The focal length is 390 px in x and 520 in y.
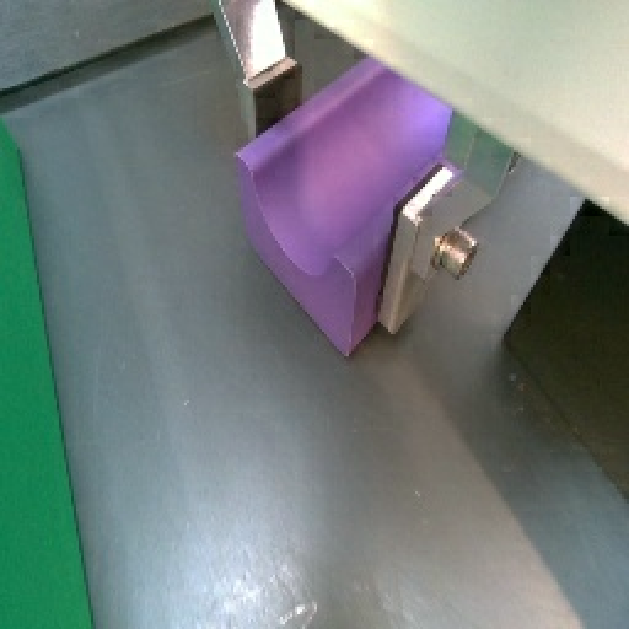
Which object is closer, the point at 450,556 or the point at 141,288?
the point at 450,556

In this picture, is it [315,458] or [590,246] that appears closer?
[590,246]

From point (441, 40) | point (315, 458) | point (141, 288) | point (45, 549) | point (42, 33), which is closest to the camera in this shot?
point (441, 40)

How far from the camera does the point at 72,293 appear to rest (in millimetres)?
151

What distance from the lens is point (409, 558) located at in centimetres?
11.2

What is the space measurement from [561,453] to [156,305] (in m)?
0.148

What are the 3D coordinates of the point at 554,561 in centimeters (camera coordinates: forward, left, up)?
(11.1, -7.2, -5.3)

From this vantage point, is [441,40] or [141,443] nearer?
[441,40]

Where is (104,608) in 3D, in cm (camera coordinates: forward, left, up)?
(10.6, 5.7, -6.1)

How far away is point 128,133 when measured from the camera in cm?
19.3

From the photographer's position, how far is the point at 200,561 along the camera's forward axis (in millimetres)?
111

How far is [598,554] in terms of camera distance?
4.41 inches

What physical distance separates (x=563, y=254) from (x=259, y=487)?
104 mm

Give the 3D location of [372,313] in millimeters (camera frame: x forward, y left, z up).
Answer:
(137, -23, 1)

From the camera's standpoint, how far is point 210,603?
0.107m

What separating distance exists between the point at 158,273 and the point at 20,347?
5.1cm

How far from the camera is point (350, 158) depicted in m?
0.164

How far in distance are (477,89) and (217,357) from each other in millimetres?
105

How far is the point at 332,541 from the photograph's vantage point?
0.113m

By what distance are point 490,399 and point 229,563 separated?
94mm

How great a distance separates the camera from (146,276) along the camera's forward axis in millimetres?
155

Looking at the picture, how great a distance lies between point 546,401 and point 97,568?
14.9cm

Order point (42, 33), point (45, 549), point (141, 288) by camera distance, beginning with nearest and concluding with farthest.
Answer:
point (45, 549), point (141, 288), point (42, 33)
